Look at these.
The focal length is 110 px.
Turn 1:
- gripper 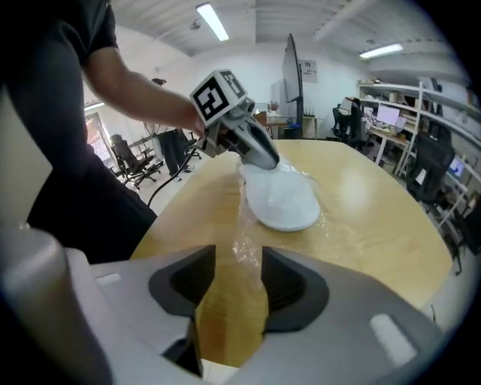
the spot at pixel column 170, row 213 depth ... 19 cm.
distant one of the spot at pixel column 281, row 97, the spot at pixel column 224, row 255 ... The spot at pixel column 281, row 97.
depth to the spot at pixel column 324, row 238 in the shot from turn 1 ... 12 cm.
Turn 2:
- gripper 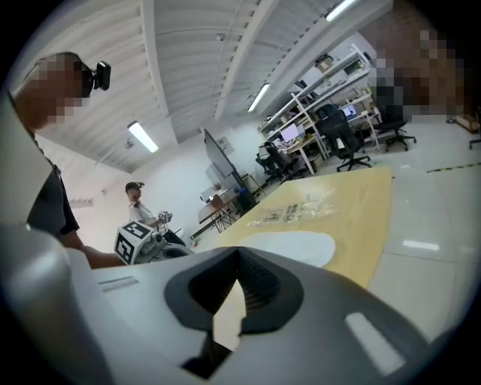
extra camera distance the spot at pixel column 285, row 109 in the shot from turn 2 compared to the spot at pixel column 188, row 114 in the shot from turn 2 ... 42 cm.
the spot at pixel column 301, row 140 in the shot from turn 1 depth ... 45 cm.
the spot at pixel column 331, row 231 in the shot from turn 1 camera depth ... 12 cm.
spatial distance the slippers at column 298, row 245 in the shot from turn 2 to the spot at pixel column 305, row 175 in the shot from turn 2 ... 274 cm.
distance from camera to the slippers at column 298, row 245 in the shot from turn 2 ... 24 cm.
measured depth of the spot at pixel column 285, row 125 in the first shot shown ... 101 cm.
